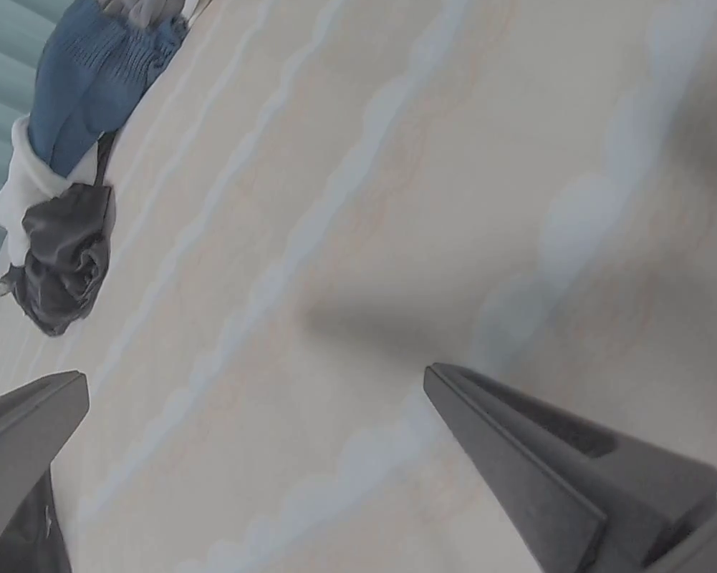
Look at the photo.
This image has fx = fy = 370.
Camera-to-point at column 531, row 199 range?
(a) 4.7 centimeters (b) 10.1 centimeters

(b)

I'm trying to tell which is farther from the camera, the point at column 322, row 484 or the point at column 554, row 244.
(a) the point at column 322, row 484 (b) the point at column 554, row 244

(a)

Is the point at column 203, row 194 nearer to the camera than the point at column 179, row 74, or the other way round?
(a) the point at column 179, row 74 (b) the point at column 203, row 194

(b)

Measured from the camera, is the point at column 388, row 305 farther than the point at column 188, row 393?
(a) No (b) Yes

(a)

